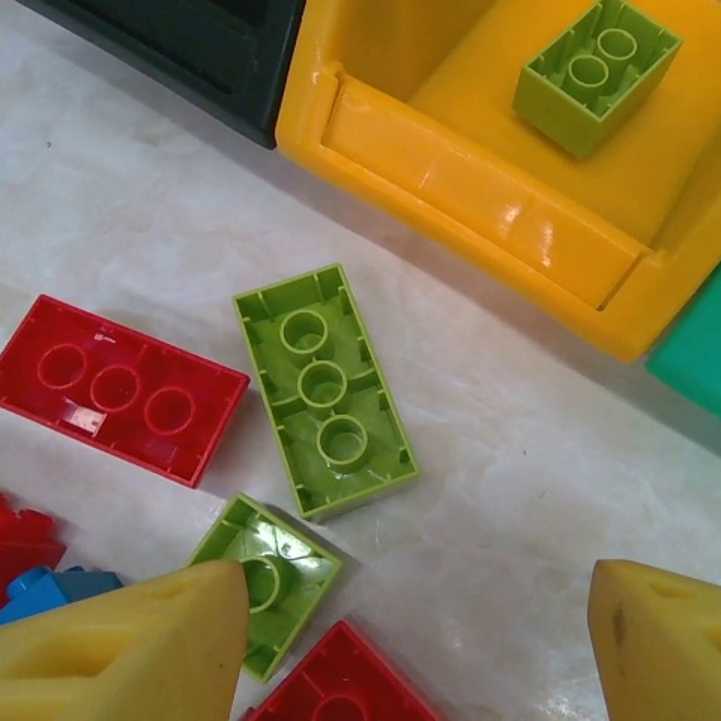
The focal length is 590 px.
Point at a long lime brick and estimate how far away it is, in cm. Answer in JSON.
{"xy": [323, 388], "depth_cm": 16.4}
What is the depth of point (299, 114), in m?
0.162
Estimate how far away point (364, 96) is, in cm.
15.7
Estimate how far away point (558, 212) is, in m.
0.149
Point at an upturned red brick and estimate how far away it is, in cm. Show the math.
Pixel: (113, 388)
Opposite edges: (88, 445), (136, 330)
Size in pixels = √((136 - 88)² + (445 - 330)²) = 125 px
Actual size ≈ 3.2 cm
Depth = focal length · actual size / size in pixels = 590 · 3.2 / 125 = 15.1 cm
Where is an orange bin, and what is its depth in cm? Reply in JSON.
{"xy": [433, 167], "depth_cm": 15.7}
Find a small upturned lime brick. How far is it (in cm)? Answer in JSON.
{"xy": [269, 580], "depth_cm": 14.3}
